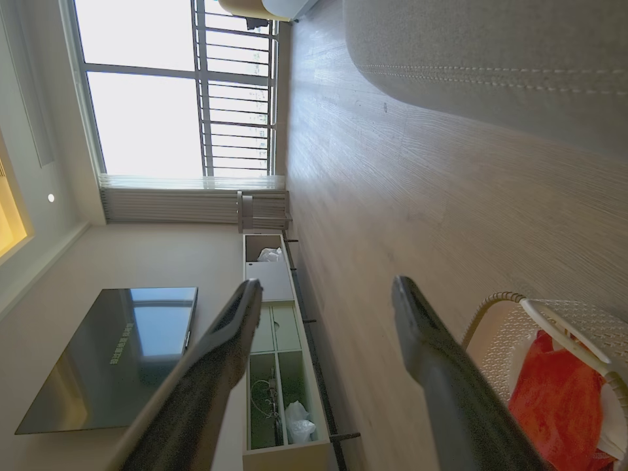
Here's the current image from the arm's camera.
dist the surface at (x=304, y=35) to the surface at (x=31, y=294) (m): 2.92
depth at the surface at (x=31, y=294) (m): 2.57
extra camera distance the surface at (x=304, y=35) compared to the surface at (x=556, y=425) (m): 2.03
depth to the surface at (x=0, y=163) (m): 2.55
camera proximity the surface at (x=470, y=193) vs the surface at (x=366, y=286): surface at (x=470, y=193)
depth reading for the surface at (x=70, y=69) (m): 2.94
